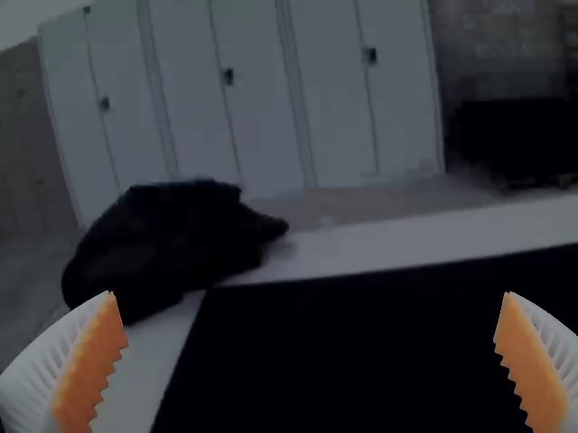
- From where this photo was taken, how far away is pixel 60,131 in feet? Just the number.
= 10.6
- Depth of pixel 286,175 from the viewer in feet? Just the number.
= 11.1
- Kindly provide the distance between pixel 283,151 and pixel 60,131. Use feet. Just the number.
= 5.6
- Can you tell how far pixel 206,158 is from the camera in feet? Just the number.
= 11.0
- Give the 3D distance separating pixel 286,175 and pixel 417,37. Use feet. Just the number.
= 4.3
- Please compute the straight-line distance between pixel 206,158 and pixel 371,32. Use feet. Just the number.
= 4.6
- What's the depth to pixel 417,37 in feet? Just the number.
= 9.8
- What's the range from the camera to pixel 249,44 in feet? Just the number.
= 9.9
